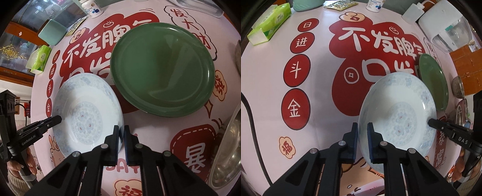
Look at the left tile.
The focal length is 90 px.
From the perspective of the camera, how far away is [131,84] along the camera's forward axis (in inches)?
5.43

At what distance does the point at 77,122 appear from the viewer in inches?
6.68

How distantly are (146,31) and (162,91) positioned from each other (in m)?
0.119

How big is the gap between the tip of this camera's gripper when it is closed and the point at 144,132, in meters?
0.035

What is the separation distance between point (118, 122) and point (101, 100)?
0.160 ft

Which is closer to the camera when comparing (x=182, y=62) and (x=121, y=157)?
(x=182, y=62)

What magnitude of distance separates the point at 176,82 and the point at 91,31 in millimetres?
272

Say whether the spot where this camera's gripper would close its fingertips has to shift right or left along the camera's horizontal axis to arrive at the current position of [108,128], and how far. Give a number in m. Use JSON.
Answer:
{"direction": "left", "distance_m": 0.022}

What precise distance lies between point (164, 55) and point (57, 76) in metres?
0.297

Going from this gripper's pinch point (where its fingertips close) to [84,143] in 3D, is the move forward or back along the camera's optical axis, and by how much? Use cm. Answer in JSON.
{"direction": "forward", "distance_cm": 3.1}

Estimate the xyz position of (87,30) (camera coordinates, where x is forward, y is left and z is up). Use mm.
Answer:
(214, 107, 237)

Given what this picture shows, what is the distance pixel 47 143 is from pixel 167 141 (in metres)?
0.376

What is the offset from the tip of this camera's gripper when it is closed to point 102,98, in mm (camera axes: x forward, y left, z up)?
(18, 30, 46)

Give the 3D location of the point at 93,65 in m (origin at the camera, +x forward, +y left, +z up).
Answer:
(0.180, 0.058, 0.083)

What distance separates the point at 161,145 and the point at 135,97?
3.31 inches

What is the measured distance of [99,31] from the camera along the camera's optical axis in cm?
19.1

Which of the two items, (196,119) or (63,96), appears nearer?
(196,119)

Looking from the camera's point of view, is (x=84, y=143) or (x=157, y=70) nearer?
(x=157, y=70)

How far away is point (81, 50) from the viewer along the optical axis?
0.206m

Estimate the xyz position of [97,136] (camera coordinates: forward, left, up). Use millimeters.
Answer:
(151, 40, -57)

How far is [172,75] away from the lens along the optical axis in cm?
12.2

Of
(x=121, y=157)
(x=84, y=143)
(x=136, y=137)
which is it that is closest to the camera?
(x=136, y=137)

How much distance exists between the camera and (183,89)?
0.112m

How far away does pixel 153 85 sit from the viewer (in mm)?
131

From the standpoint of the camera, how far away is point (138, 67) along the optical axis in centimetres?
14.0

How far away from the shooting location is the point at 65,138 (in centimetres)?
17.1

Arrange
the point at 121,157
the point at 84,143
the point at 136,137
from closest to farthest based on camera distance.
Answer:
the point at 136,137 → the point at 121,157 → the point at 84,143
